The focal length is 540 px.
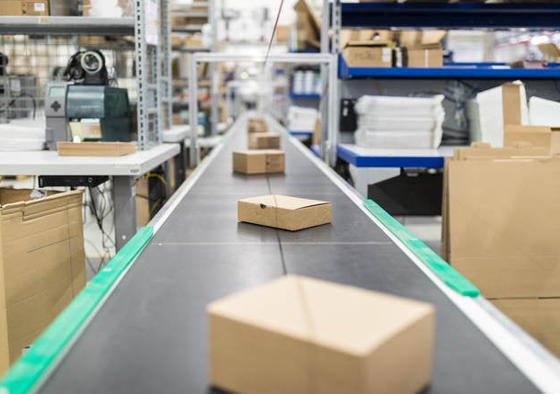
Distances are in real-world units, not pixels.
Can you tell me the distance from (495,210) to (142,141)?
1508 mm

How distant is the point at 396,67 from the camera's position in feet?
9.49

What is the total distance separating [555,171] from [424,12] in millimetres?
1753

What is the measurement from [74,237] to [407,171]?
2.10 meters

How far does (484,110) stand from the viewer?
285 cm

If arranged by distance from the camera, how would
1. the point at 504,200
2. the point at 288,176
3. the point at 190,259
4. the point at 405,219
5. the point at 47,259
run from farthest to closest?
1. the point at 405,219
2. the point at 288,176
3. the point at 504,200
4. the point at 47,259
5. the point at 190,259

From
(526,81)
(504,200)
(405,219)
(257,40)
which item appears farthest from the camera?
(257,40)

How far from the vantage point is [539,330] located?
6.15 ft

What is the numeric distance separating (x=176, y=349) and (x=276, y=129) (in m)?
5.82

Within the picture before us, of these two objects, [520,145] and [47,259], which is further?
[520,145]

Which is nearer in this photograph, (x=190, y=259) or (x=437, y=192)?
(x=190, y=259)

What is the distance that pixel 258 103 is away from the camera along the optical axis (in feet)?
59.3

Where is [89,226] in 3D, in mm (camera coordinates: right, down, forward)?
(-1627, 249, 4614)

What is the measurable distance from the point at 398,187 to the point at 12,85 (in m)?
2.31

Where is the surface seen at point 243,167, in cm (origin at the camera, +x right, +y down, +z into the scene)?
(-18, -14, 258)

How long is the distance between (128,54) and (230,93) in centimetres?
723

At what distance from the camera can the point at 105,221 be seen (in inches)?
193

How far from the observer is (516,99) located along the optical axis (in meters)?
2.68

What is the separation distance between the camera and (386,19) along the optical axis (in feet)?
11.2

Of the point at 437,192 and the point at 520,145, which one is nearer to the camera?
the point at 520,145

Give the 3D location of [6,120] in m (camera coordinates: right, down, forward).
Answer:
(-1.51, -0.42, 2.98)

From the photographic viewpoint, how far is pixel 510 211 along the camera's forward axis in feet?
6.43

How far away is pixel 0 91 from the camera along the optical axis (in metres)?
2.96
